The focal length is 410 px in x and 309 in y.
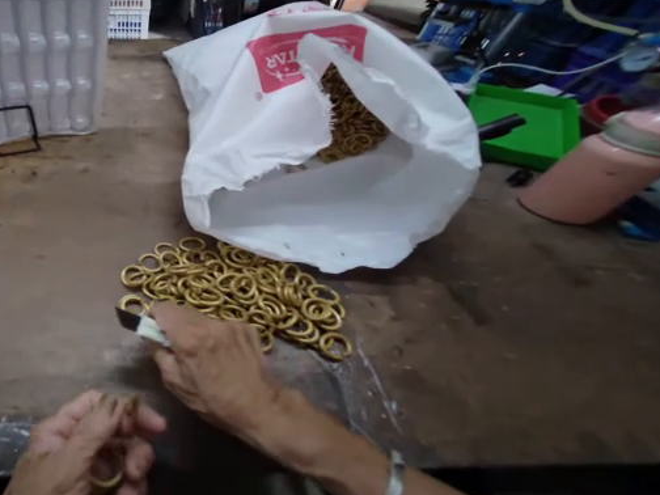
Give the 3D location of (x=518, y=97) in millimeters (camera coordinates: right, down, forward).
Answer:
(327, -373, 927)

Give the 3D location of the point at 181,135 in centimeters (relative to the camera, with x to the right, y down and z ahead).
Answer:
(-21.6, -23.6, 63.4)

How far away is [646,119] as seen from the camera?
613mm

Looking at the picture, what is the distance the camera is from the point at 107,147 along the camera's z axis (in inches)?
21.90

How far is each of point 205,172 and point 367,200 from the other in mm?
225

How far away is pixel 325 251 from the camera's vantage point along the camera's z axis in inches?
20.59

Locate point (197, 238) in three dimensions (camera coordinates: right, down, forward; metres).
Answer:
(-0.141, -0.005, 0.483)

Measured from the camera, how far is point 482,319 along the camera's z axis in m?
0.545

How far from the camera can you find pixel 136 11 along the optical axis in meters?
2.003

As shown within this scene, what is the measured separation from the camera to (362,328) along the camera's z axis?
0.481 m

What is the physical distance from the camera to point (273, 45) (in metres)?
0.530

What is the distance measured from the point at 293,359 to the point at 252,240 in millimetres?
160

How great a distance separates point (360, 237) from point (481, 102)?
521 millimetres

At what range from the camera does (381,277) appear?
54.1cm

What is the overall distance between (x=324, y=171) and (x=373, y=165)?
6.7 centimetres

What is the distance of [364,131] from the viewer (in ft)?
2.463
